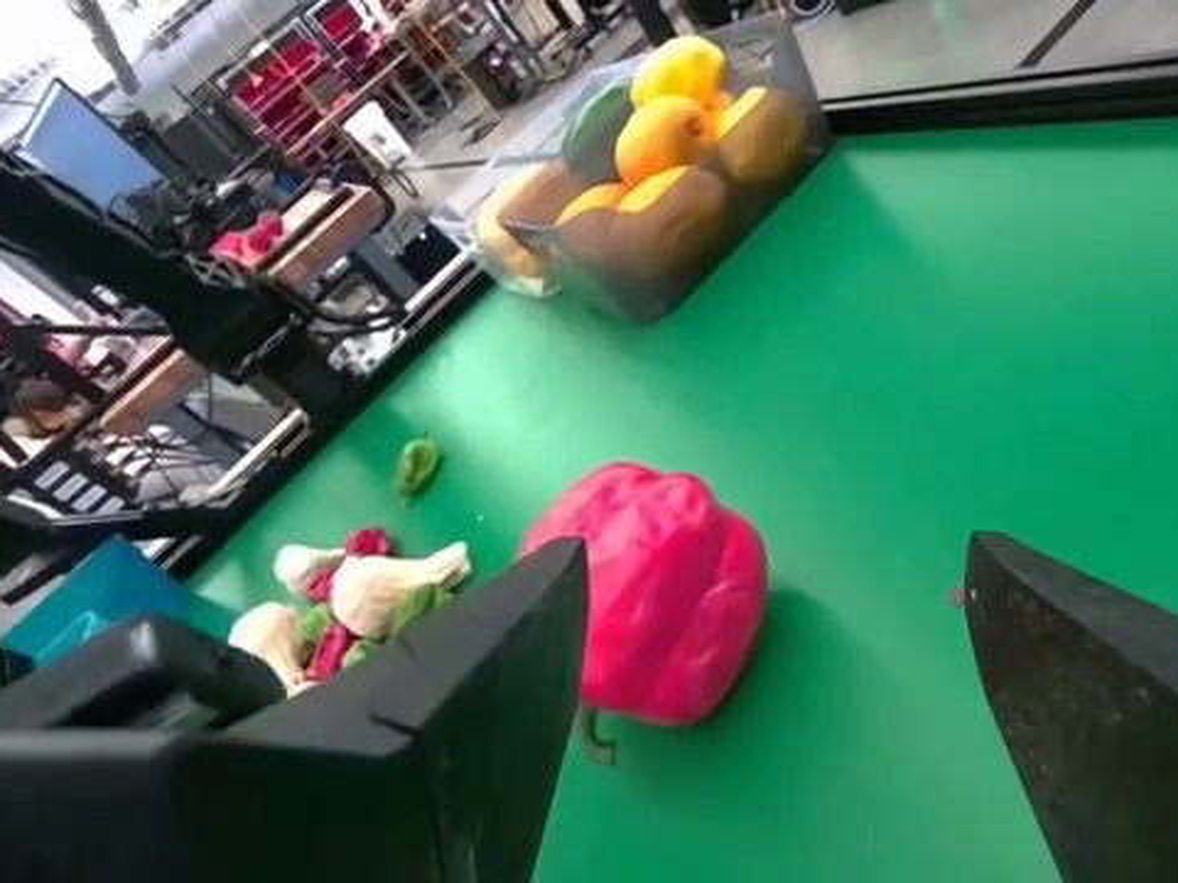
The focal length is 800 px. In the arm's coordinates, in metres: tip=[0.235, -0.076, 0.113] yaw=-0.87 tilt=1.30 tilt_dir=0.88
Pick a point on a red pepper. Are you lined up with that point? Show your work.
Red pepper: pixel (676, 550)
Spot straight below the gripper: below the image
Error right in the image ≈ -0.065 m
Error up in the image ≈ 0.095 m
Image right, in the arm's axes = (cos(yaw), sin(yaw)) = (cos(-0.87), sin(-0.87)) = (0.645, -0.764)
Image up, in the arm's axes = (-sin(yaw), cos(yaw)) = (0.764, 0.645)
Move = error right × image right + error up × image up = -0.065 × (0.645, -0.764) + 0.095 × (0.764, 0.645) = (0.031, 0.111) m
Goal = tip + move = (0.235, -0.076) + (0.031, 0.111) = (0.266, 0.035) m
Length of the move = √(0.031² + 0.111²) = 0.115 m
Lined up (within 0.02 m)? 0.115 ≥ 0.02, so no
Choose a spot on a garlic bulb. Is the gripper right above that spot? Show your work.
Garlic bulb: pixel (374, 580)
Spot straight below the gripper: below the image
Error right in the image ≈ -0.264 m
Error up in the image ≈ 0.193 m
Image right, in the arm's axes = (cos(yaw), sin(yaw)) = (cos(-0.87), sin(-0.87)) = (0.645, -0.764)
Image up, in the arm's axes = (-sin(yaw), cos(yaw)) = (0.764, 0.645)
Move = error right × image right + error up × image up = -0.264 × (0.645, -0.764) + 0.193 × (0.764, 0.645) = (-0.023, 0.326) m
Goal = tip + move = (0.235, -0.076) + (-0.023, 0.326) = (0.212, 0.250) m
Length of the move = √((-0.023)² + 0.326²) = 0.327 m
Lined up (within 0.02 m)? 0.327 ≥ 0.02, so no
